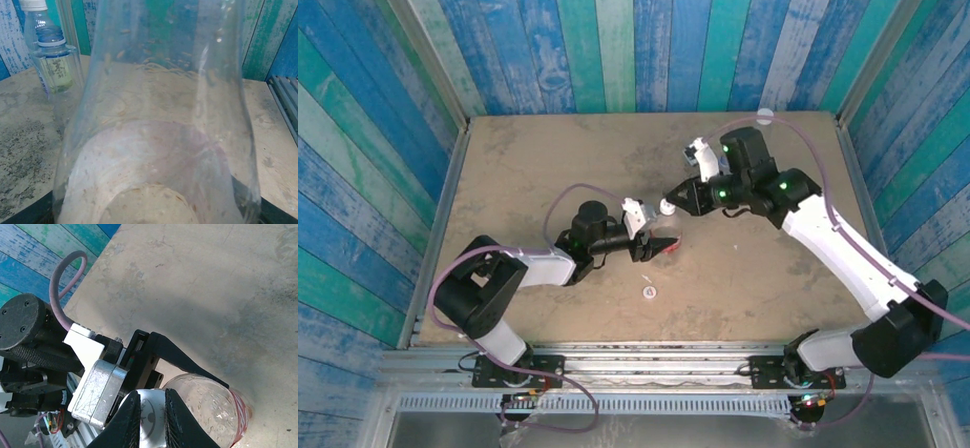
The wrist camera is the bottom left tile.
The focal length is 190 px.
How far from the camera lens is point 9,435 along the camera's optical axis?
589 millimetres

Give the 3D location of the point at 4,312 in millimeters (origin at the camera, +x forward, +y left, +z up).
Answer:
(177, 134, 22)

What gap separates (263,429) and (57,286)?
1.060 ft

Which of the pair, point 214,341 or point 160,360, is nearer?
point 214,341

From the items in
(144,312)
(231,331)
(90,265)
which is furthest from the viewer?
(90,265)

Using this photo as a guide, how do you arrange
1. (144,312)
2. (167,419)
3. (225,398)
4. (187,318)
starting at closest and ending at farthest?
(167,419)
(225,398)
(187,318)
(144,312)

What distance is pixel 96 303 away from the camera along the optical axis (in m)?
0.57

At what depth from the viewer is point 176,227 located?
19.41 inches

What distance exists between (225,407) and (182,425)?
0.381 feet

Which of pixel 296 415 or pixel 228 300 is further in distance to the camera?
pixel 228 300

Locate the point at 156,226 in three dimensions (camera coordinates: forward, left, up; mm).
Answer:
(534, -21, 307)

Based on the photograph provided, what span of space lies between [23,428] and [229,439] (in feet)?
2.05

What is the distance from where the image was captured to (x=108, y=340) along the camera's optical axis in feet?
0.46

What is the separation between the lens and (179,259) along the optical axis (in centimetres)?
45.4

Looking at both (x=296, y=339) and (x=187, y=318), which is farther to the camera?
(x=187, y=318)

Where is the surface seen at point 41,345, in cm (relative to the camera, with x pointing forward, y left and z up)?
(17.5, 9.8, -0.9)

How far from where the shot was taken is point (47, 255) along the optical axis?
0.60m

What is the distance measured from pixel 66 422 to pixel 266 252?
22.52 inches

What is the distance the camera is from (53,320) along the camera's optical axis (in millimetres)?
176

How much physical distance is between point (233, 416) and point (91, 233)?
69.3cm

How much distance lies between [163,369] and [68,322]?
0.887 feet

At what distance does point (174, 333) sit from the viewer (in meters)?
0.40

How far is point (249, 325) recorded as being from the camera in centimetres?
32.9
